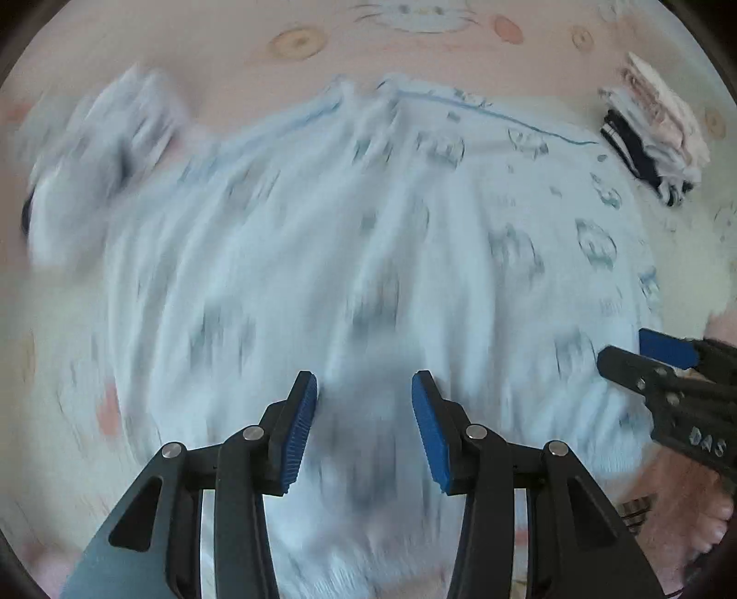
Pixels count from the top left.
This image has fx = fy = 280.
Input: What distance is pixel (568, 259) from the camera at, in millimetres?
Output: 152 mm
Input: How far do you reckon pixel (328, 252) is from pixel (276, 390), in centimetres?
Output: 7.9 cm
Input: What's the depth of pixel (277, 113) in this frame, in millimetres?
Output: 196 mm
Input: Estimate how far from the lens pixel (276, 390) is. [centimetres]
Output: 13.3 cm
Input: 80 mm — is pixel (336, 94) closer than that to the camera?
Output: no
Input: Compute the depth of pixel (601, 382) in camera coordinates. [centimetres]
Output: 12.7 cm
